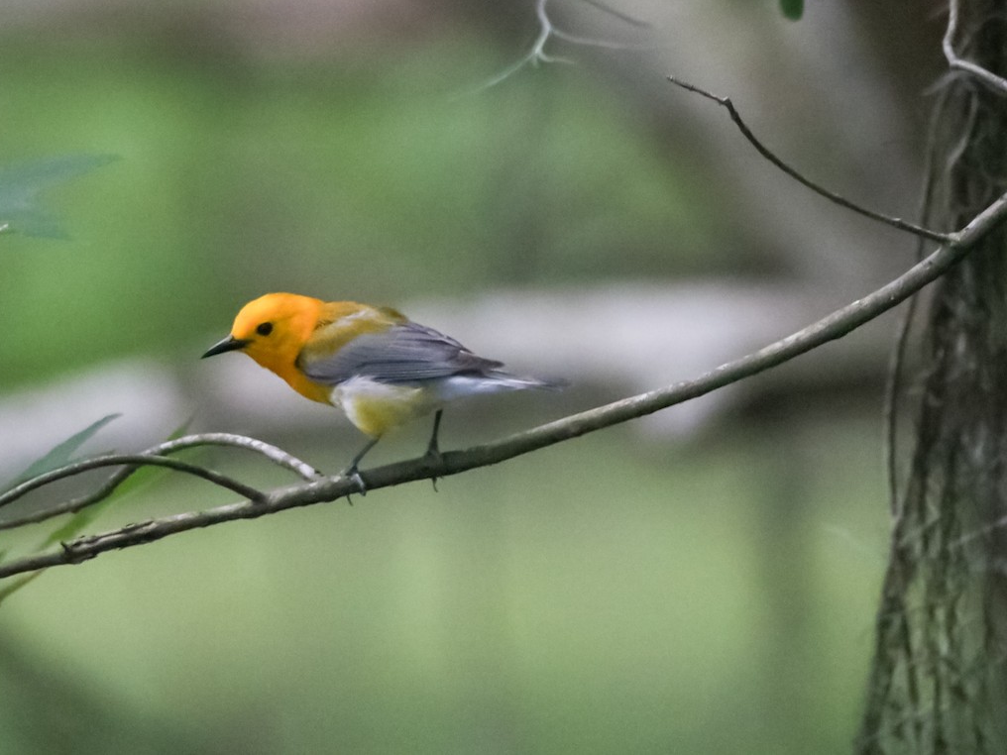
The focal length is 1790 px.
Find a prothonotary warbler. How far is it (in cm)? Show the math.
Pixel: (364, 362)
Opposite edges: (230, 328), (556, 385)
Apparent span = √((556 − 230)² + (385 − 328)²) = 331 px
Real span ≈ 12.9 cm
Depth = focal length × real span / apparent span = 1790 × 12.9 / 331 = 69.8 cm
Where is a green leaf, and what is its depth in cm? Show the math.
Pixel: (114, 495)
Opposite edges: (42, 546), (188, 422)
Apparent span = √((188 − 42)² + (546 − 422)²) = 192 px
Real span ≈ 7.2 cm
Depth = focal length × real span / apparent span = 1790 × 7.2 / 192 = 67.1 cm
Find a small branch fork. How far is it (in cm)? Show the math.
Pixel: (804, 179)
Opposite edges: (668, 77), (951, 242)
Apparent span = √((951 − 668)² + (242 − 77)²) = 328 px
Real span ≈ 10.3 cm
Depth = focal length × real span / apparent span = 1790 × 10.3 / 328 = 56.2 cm
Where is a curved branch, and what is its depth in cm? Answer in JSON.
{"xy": [114, 462], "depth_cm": 59.7}
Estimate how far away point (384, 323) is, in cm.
71.2
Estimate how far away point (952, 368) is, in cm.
73.4
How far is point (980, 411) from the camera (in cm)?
73.7
